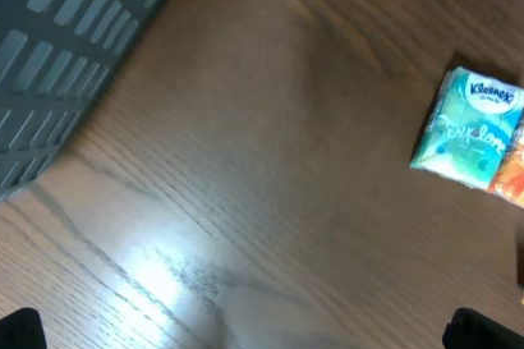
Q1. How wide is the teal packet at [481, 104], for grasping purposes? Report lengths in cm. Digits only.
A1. 5.4

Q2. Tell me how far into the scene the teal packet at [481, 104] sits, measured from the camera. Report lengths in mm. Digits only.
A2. 281

